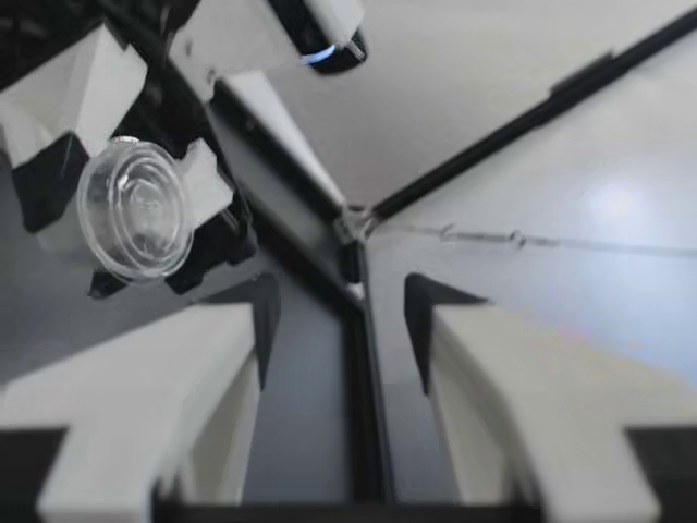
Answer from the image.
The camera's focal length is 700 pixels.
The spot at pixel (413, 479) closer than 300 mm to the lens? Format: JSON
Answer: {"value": false}
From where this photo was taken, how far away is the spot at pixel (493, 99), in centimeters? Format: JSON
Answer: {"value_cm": 72.2}
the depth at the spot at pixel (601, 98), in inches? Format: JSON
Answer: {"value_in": 27.3}
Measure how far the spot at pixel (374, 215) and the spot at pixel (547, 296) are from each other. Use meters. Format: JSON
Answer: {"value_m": 0.231}
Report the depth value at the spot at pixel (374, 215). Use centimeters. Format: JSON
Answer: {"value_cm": 76.1}
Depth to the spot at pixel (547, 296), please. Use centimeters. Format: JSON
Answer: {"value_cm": 60.1}
